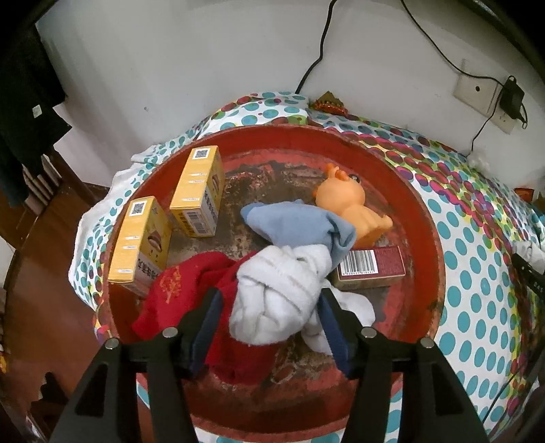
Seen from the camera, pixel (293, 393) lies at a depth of 5.1 inches.
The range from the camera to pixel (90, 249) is 13.6 inches.
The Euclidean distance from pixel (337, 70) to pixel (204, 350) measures 16.3 inches.
